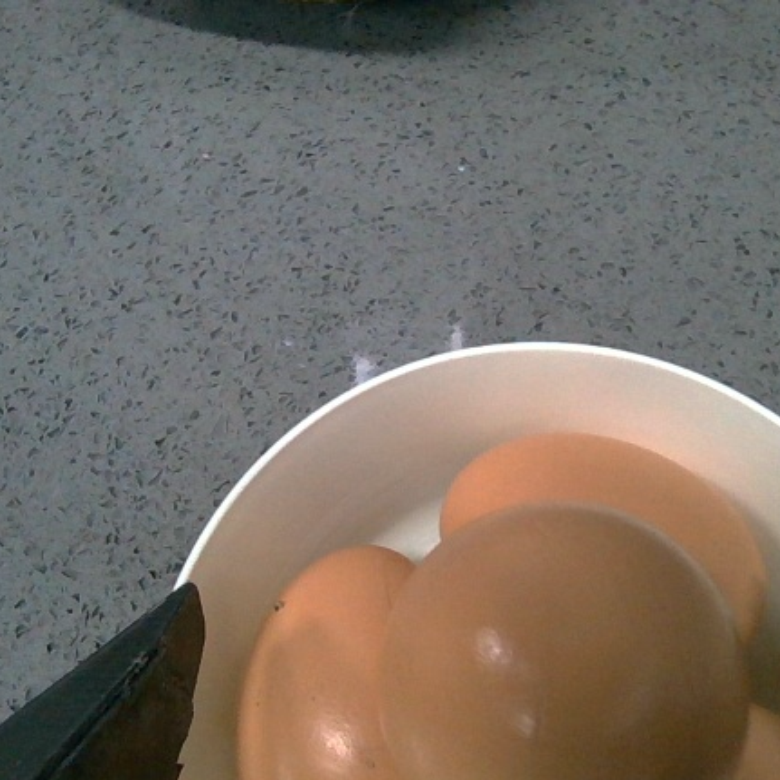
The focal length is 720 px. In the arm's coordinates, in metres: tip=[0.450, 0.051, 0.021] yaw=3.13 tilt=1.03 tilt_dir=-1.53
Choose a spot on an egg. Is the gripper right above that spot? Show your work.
Egg: pixel (565, 692)
Spot straight below the gripper: (481, 605)
Error right in the image ≈ 0.007 m
Error up in the image ≈ -0.016 m
Image right, in the arm's axes = (cos(yaw), sin(yaw)) = (cos(3.13), sin(3.13)) = (-1.000, 0.012)
Image up, in the arm's axes = (-sin(yaw), cos(yaw)) = (-0.012, -1.000)
Move = error right * image right + error up * image up = 0.007 * (-1.000, 0.012) + (-0.016) * (-0.012, -1.000) = (-0.007, 0.016) m
Goal = tip + move = (0.450, 0.051) + (-0.007, 0.016) = (0.443, 0.067) m
Distance to move = sqrt((-0.007)^2 + 0.016^2) = 0.017 m
Lined up (within 0.02 m)? 0.017 < 0.02, so yes
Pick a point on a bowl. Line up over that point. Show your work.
Bowl: pixel (361, 475)
Spot straight below the gripper: (481, 605)
Error right in the image ≈ -0.020 m
Error up in the image ≈ 0.028 m
Image right, in the arm's axes = (cos(yaw), sin(yaw)) = (cos(3.13), sin(3.13)) = (-1.000, 0.012)
Image up, in the arm's axes = (-sin(yaw), cos(yaw)) = (-0.012, -1.000)
Move = error right * image right + error up * image up = -0.020 * (-1.000, 0.012) + 0.028 * (-0.012, -1.000) = (0.020, -0.028) m
Goal = tip + move = (0.450, 0.051) + (0.020, -0.028) = (0.470, 0.023) m
Distance to move = sqrt(0.020^2 + (-0.028)^2) = 0.034 m
Lined up before the move (within 0.02 m)? 0.034 >= 0.02, so no
